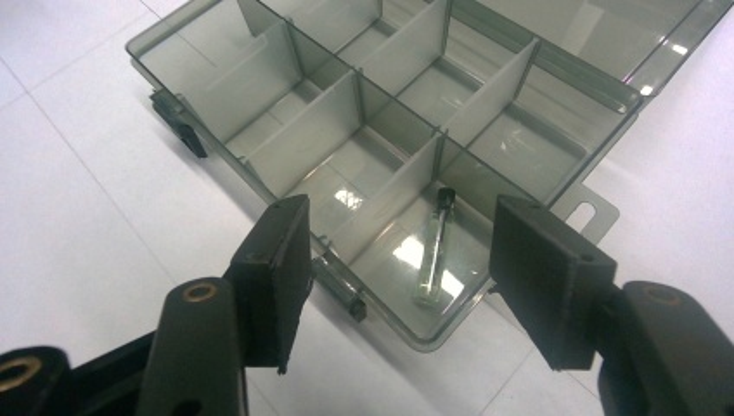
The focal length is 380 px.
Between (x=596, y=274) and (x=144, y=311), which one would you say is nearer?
(x=596, y=274)

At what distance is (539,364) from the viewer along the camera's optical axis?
14.8 centimetres

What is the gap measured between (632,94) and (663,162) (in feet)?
0.176

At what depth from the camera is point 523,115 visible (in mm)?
191

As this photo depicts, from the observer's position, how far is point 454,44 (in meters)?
0.212

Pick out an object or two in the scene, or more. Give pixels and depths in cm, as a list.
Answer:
- small tube (433, 248): 16.3 cm

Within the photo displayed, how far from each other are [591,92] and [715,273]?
0.091 metres

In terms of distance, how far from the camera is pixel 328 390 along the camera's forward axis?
15.0 cm

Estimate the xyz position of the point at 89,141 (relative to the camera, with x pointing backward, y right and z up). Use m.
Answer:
(-0.210, -0.156, 0.038)

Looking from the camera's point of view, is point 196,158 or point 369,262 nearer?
point 369,262

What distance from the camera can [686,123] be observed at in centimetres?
18.3

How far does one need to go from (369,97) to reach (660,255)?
14.3cm

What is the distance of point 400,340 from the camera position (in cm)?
15.6

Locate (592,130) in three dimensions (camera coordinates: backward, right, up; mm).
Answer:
(-185, 113, 39)

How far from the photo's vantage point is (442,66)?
0.678 ft

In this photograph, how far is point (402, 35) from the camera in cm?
16.9

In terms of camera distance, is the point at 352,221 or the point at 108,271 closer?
the point at 352,221

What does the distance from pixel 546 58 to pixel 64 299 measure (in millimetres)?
247
